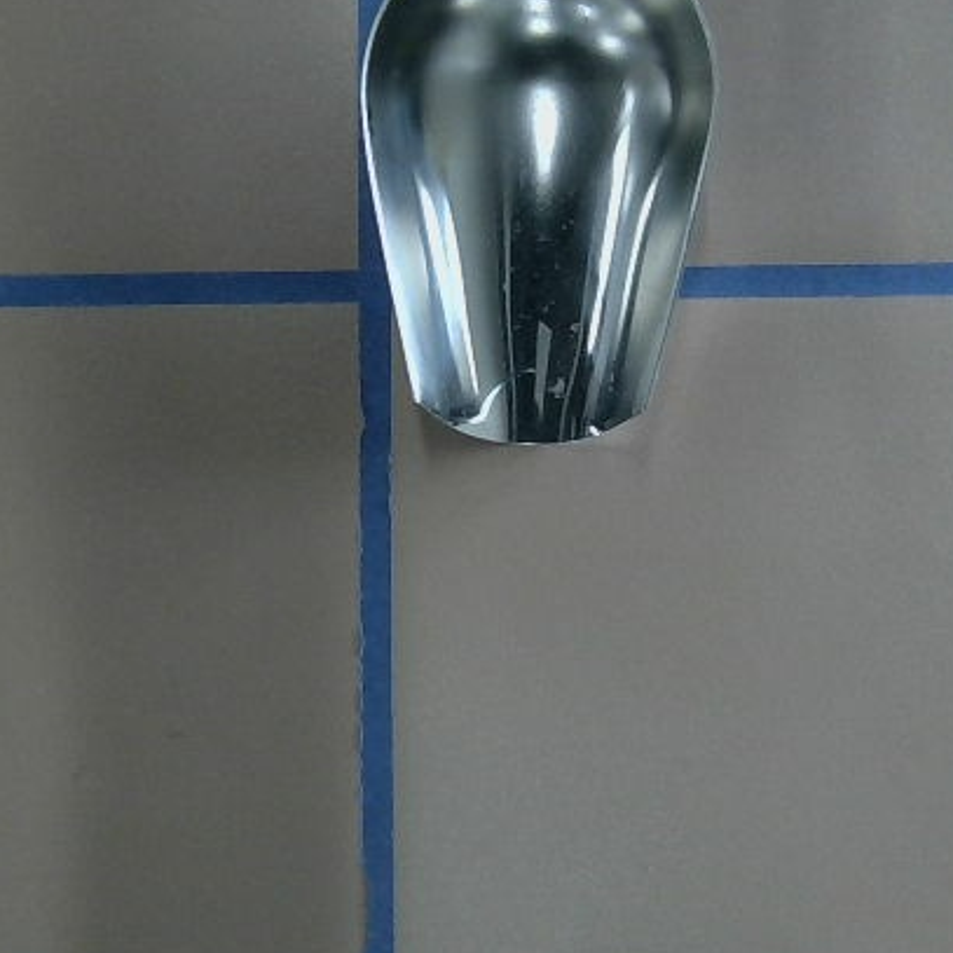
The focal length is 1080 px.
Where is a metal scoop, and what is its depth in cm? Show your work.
Location: (537, 181)
Endpoints: (364, 149), (705, 149)
Span in the image = 705 − 364 = 341 px
Actual span ≈ 9.5 cm
Depth = focal length × actual span ÷ span in the image = 1080 × 9.5 ÷ 341 = 30.1 cm
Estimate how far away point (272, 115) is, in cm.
33.7
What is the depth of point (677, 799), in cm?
33.5
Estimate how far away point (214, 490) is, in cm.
33.6
